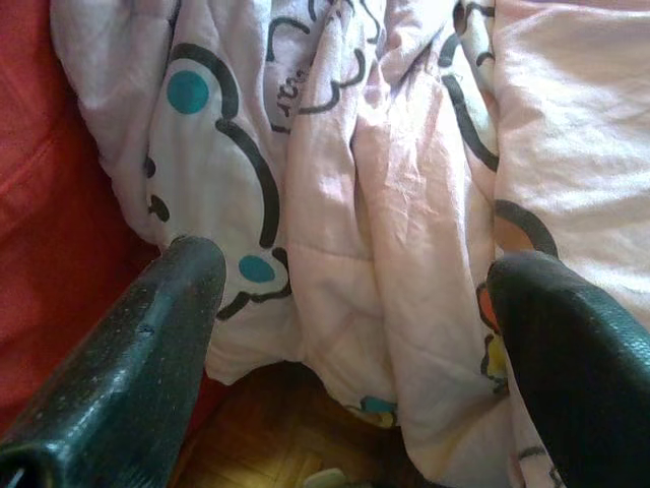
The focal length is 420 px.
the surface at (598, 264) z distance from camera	21.0 cm
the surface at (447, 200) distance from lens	24.8 cm
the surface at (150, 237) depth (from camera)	36.6 cm
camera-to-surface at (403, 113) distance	27.3 cm
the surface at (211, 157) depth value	28.0 cm
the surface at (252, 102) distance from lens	26.9 cm
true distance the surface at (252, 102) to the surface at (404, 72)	11.1 cm
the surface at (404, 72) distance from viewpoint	29.0 cm
